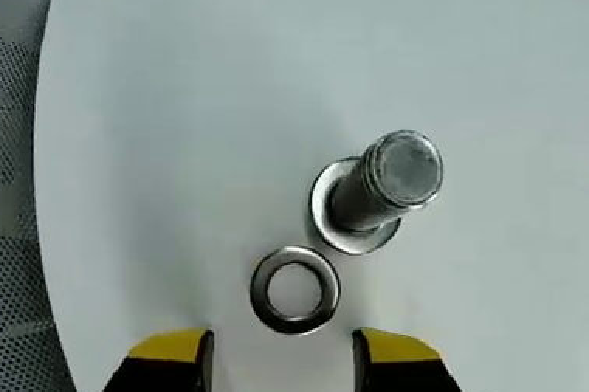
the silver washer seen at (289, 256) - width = 33 mm
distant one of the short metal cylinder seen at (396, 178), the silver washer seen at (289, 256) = the silver washer
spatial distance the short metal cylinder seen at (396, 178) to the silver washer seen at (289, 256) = 62 mm
